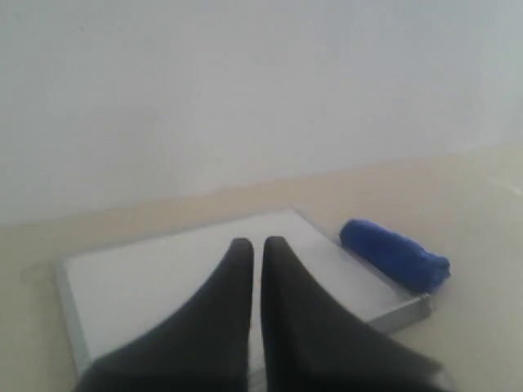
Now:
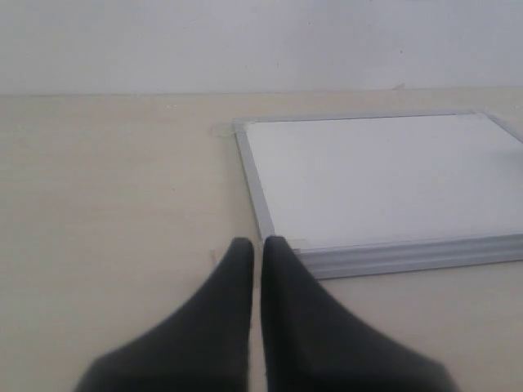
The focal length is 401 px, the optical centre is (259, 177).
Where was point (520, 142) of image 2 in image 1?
[320, 233]
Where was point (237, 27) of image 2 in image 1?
[47, 160]
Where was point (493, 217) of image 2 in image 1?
hidden
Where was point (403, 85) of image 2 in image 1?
[224, 189]
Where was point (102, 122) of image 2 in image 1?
out of view
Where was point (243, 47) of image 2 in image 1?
[57, 177]
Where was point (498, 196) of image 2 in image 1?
hidden
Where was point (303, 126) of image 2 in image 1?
[131, 251]
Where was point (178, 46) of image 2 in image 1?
out of view
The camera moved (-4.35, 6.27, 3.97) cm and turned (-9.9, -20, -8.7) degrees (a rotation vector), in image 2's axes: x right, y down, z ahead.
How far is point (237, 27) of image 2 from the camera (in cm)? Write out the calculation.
Same point in image 1: (47, 160)
Lens distortion: small
Corrected for the turn = (47, 160) rotated by (9.9, 20, 8.7) degrees = (210, 75)
Disparity in y = 75 - 27 = 48 px
Pixels from centre = 75 - 177 = -102 px
Depth = (focal length * move down - pixels from centre * move ahead) / disparity = (401 * 6.27 - (-102) * 3.97) / 48 = (2514.27 - (-404.94)) / 48 = 2919.21 / 48 = 60.8 cm
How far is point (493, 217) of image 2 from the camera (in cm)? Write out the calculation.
Same point in image 1: hidden, so can't triangulate
Depth by eye ≈ 42.6 cm
